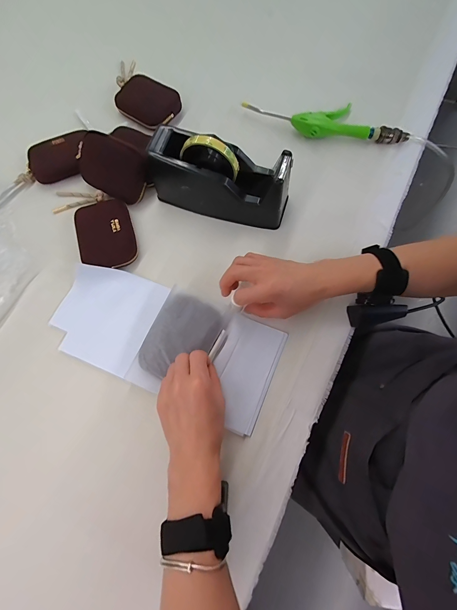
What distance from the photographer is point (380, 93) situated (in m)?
0.583

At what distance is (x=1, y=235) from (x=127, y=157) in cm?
23.7

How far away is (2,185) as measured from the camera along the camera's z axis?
18.06 inches

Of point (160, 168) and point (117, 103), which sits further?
point (117, 103)

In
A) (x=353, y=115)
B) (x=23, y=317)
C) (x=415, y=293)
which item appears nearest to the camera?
(x=415, y=293)

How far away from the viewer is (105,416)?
382 millimetres

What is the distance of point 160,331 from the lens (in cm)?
34.7

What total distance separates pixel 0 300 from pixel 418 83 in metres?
0.810

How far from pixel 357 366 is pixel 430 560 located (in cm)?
29.4

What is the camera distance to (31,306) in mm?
394

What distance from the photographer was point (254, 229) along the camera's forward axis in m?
0.427

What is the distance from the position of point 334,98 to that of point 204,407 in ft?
2.569

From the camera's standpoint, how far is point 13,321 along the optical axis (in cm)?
39.1

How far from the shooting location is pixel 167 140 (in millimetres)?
363

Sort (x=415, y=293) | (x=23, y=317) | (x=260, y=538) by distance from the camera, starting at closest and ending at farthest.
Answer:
1. (x=260, y=538)
2. (x=415, y=293)
3. (x=23, y=317)

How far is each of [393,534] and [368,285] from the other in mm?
254

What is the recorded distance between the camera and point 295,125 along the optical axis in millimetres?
454

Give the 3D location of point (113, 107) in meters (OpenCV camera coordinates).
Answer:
(-0.208, -0.356, 0.490)

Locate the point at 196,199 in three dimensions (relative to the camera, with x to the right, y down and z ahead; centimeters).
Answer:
(-4.9, -15.9, 40.9)

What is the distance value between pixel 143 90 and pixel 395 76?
1.546ft

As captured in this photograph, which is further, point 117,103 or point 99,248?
point 117,103

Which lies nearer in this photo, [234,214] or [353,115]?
[234,214]

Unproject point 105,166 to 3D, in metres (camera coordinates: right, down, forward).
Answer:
(-0.192, -0.217, 0.424)
